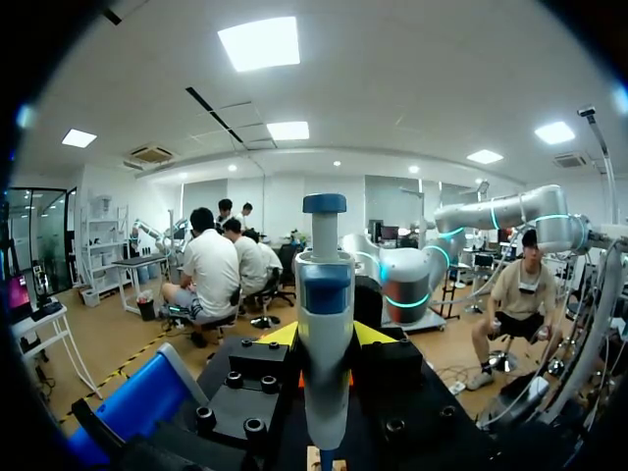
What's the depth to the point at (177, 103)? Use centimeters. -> It's 148.7 cm away.
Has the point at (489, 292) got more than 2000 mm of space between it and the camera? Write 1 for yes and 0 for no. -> 1
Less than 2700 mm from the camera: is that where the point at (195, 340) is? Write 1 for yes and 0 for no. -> 1
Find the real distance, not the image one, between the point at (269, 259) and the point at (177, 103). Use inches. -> My estimate is 91.4 in.
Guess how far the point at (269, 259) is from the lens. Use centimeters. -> 263.1 cm.
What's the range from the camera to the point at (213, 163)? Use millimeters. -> Roughly 3635 mm.
